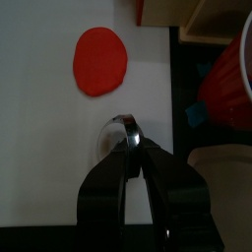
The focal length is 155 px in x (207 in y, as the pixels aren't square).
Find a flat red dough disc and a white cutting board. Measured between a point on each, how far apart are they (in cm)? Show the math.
Flat red dough disc: at (99, 61), depth ~ 22.6 cm
White cutting board: at (39, 149), depth ~ 21.9 cm
Offset across the image ~ 12.8 cm
Depth offset = 22.6 - 21.9 = 0.7 cm
Distance = sqrt(offset across the image**2 + depth offset**2) = sqrt(12.8**2 + 0.7**2) = 12.8 cm
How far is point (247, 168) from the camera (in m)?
0.232
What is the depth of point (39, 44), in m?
0.237
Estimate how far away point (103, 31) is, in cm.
23.1
